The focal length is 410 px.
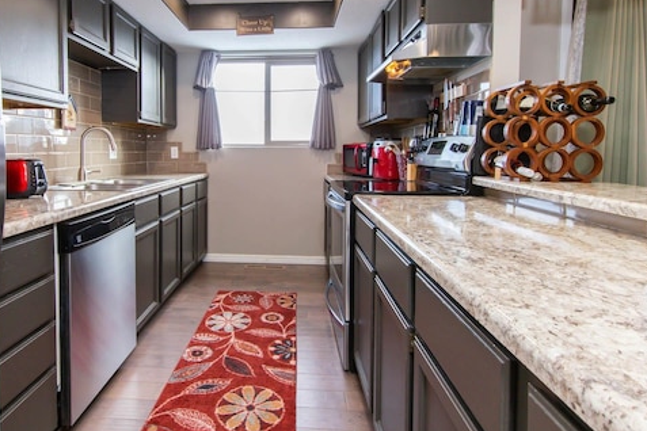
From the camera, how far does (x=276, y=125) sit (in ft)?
13.9

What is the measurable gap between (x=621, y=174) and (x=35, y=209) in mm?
2939

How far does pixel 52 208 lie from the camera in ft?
4.99

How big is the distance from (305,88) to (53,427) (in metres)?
3.51

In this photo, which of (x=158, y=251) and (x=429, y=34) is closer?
(x=429, y=34)

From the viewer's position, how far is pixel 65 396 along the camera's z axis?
156cm

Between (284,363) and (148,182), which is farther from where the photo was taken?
(148,182)

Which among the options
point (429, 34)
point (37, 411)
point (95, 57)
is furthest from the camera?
point (95, 57)

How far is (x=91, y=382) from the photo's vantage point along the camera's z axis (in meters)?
1.73

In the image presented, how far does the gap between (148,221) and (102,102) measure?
128cm

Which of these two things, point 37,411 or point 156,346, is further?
point 156,346

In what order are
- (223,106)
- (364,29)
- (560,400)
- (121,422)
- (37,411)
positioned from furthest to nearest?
(223,106)
(364,29)
(121,422)
(37,411)
(560,400)

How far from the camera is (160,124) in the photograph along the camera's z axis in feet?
11.8

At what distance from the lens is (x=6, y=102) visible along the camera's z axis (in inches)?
75.7

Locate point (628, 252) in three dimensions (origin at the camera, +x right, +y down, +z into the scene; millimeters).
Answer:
(697, 82, 1017)

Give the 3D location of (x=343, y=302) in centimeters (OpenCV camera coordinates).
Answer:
(10, 46, 223)

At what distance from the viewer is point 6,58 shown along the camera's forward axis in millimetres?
1591

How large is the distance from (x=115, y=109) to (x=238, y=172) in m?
1.40

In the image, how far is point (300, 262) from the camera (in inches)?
169

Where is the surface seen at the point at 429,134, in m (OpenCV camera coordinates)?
(0.74, -0.58, 2.98)

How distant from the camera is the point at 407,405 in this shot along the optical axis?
112cm

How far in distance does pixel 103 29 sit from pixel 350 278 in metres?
2.19

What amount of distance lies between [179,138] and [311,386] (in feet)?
9.84
